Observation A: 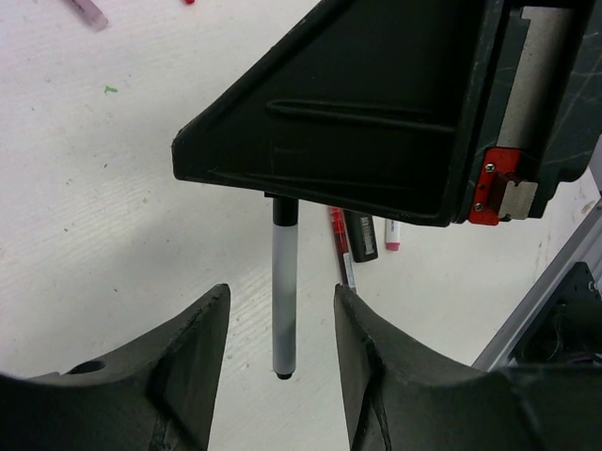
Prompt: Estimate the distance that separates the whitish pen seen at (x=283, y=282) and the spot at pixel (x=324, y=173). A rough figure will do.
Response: Approximately 49 millimeters

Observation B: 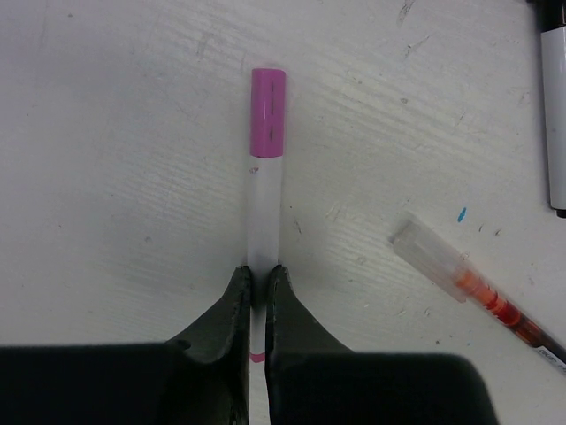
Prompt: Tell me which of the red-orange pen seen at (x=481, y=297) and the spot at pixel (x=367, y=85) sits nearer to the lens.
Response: The spot at pixel (x=367, y=85)

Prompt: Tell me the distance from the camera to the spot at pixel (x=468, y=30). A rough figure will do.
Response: Approximately 121 millimeters

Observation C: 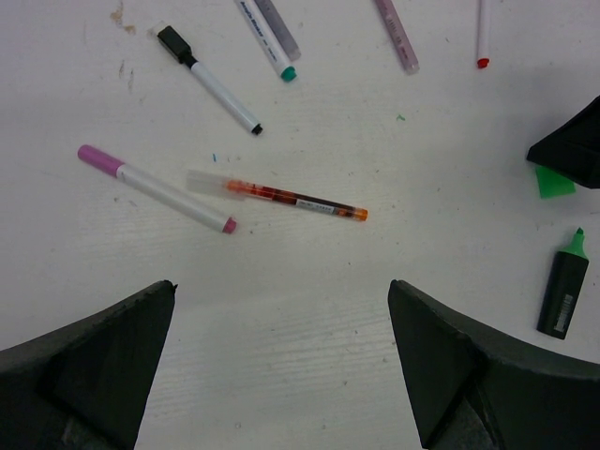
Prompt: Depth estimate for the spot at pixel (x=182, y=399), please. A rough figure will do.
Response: Approximately 263 millimeters

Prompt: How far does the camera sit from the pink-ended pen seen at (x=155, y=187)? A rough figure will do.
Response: Approximately 267 millimeters

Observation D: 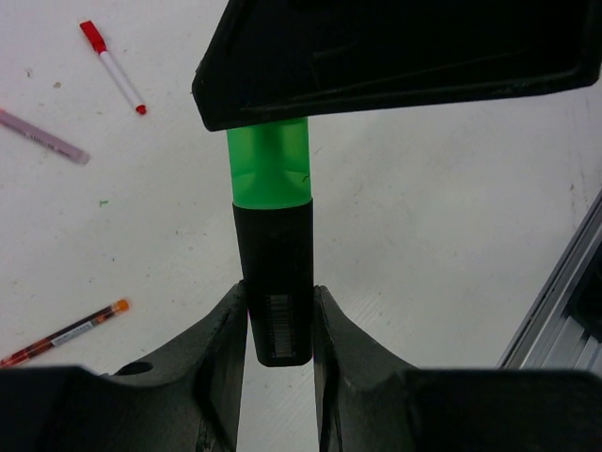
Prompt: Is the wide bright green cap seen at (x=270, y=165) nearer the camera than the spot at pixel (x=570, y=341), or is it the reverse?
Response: The wide bright green cap seen at (x=270, y=165)

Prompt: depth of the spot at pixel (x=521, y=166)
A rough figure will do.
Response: Approximately 426 millimeters

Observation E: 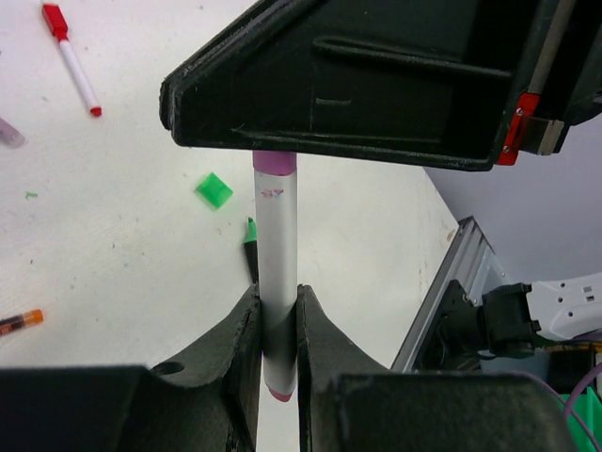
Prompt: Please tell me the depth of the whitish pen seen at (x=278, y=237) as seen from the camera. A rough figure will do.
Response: Approximately 109 millimeters

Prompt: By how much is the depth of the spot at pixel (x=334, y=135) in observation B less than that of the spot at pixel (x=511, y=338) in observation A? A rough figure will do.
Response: 292 millimeters

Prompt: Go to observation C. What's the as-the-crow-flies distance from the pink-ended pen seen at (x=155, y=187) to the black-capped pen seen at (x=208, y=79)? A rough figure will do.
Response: Approximately 93 millimeters

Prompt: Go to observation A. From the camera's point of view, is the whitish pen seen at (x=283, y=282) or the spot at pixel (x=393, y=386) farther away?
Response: The whitish pen seen at (x=283, y=282)

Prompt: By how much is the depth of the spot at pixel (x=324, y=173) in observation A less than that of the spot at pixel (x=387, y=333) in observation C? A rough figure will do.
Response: 189 millimeters

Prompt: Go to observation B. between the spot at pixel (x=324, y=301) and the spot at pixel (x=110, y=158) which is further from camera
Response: The spot at pixel (x=324, y=301)

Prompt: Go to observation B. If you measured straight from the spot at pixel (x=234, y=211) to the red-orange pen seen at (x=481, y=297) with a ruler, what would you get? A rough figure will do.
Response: Approximately 112 millimeters

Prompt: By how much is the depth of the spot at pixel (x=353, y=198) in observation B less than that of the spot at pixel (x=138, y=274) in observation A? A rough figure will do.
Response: 99 millimeters

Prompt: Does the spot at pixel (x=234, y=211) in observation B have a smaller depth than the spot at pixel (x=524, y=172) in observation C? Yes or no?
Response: Yes

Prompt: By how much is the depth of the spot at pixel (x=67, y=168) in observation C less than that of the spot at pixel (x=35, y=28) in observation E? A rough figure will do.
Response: 57 millimeters

